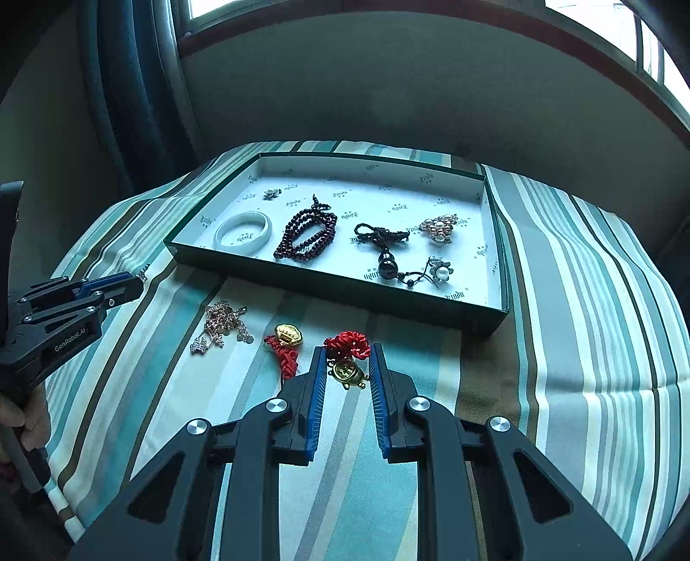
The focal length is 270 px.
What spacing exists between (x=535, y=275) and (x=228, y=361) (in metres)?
0.30

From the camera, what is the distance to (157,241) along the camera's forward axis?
292 mm

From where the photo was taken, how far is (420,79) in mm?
492

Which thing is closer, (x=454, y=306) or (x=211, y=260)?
(x=454, y=306)

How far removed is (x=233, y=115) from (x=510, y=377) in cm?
96.5

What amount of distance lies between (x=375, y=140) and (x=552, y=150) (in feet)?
1.72

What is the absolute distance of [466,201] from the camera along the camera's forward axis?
0.991ft

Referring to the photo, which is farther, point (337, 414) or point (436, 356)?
point (436, 356)

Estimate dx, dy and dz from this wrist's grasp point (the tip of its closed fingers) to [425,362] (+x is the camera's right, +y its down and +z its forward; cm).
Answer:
(5.4, 1.6, 5.0)

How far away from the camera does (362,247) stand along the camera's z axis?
25.4 cm

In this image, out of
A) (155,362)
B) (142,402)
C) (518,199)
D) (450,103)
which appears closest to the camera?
(142,402)

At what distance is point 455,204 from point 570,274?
167 mm

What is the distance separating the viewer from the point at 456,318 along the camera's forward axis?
0.18 m

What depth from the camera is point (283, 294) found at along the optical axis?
0.22 meters

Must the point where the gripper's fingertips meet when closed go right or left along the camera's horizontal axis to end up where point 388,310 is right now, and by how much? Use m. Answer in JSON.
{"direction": "right", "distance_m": 0.029}

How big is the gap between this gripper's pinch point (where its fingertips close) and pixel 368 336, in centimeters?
6.7

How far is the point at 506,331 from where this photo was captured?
189 mm

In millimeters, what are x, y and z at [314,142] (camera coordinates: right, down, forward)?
(-73, -308, 489)

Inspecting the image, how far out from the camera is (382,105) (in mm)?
581

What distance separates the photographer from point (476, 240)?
0.26 meters

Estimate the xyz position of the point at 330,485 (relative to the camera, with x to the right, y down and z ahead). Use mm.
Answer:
(-11, 121, 130)

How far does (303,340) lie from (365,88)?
675 mm

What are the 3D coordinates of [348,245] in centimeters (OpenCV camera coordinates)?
(0.0, -4.3, 25.7)

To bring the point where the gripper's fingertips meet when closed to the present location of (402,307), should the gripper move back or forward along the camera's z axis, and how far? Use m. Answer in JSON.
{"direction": "forward", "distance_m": 0.063}

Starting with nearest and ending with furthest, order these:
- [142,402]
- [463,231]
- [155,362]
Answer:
[142,402] < [155,362] < [463,231]

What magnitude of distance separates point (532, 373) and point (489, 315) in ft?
0.21

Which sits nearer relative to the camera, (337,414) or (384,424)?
(384,424)
